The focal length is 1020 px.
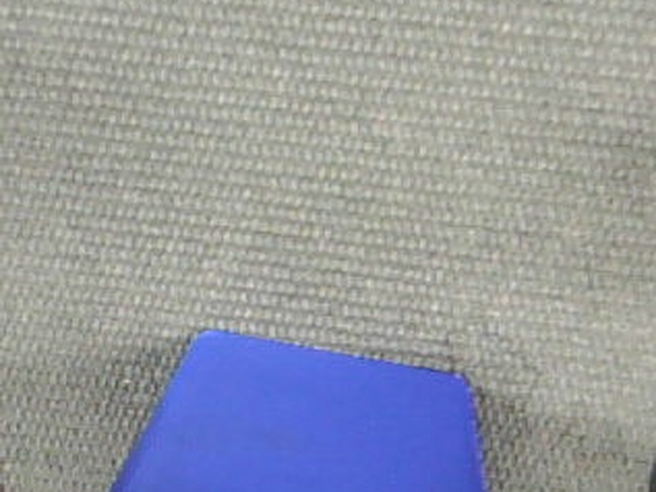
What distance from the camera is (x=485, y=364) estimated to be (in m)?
0.172

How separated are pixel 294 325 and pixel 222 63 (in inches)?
1.78

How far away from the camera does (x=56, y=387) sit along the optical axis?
0.180 metres

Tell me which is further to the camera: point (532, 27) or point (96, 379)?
point (96, 379)

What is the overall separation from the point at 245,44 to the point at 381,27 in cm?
2.2

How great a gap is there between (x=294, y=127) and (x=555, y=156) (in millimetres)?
42

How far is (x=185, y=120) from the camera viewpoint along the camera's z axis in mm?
166

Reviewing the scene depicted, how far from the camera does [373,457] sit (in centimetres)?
13.3

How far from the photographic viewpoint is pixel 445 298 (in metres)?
0.170

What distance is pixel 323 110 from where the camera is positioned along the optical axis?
0.539ft

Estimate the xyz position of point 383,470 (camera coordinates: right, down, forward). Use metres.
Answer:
(0.007, 0.029, 0.130)

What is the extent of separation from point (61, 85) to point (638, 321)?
0.102 m

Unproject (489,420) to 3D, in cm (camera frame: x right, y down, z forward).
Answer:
(2.7, 3.0, 17.4)

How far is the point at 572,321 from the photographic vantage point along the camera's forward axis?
6.64 inches

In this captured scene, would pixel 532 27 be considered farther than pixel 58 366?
No

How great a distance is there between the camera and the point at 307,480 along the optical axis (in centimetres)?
12.4

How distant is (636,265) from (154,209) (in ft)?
0.260

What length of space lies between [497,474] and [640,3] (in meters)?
0.081

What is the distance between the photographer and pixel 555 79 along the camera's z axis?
0.160m

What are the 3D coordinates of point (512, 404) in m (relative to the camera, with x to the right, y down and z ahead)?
(0.031, 0.027, 0.173)
